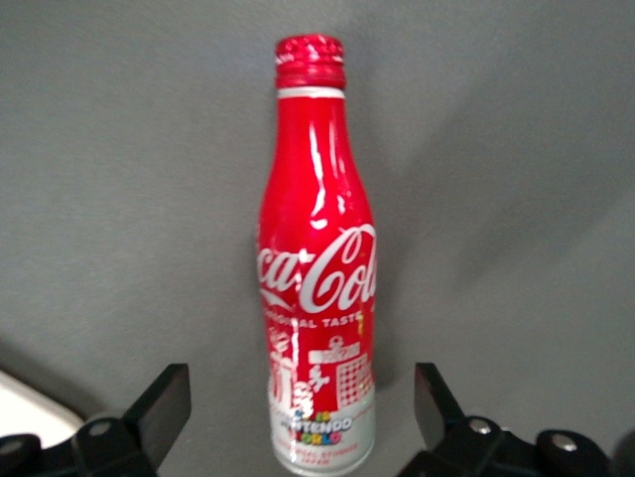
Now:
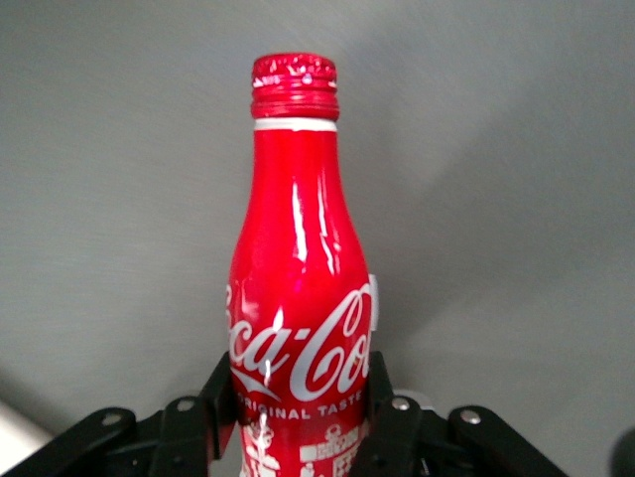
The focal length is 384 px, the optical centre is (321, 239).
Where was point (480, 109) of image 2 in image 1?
[431, 36]
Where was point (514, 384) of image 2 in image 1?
[469, 312]
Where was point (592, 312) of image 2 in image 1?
[542, 240]
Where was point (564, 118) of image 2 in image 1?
[513, 45]
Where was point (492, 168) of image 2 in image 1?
[444, 97]
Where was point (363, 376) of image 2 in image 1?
moved
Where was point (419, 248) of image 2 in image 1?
[373, 180]
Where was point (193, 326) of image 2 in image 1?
[149, 266]
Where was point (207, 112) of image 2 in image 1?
[149, 39]
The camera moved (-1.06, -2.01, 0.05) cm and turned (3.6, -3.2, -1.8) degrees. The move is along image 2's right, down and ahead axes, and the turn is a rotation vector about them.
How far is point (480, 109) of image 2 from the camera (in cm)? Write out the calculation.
Match in image 1: (431, 36)
Lens distortion: small
With the camera's turn undone = (431, 36) rotated by (-3.6, 3.2, 1.8) degrees = (457, 66)
Parallax in y = 66 - 109 = -43 px
Pixels from centre = 66 - 239 = -173 px
Depth = (focal length * move down - pixels from centre * move ahead) / parallax = (384 * (-2.01) - (-173) * 0.05) / (-43) = (-771.84 - (-8.65)) / (-43) = -763.19 / (-43) = 17.7 cm
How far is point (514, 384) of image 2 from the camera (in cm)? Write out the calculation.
Match in image 1: (469, 312)
Lens distortion: small
With the camera's turn undone = (469, 312) rotated by (-3.6, 3.2, 1.8) degrees = (494, 345)
Parallax in y = 345 - 384 = -39 px
Pixels from centre = 345 - 239 = 106 px
Depth = (focal length * move down - pixels from centre * move ahead) / parallax = (384 * (-2.01) - 106 * 0.05) / (-39) = (-771.84 - 5.3) / (-39) = -777.14 / (-39) = 19.9 cm
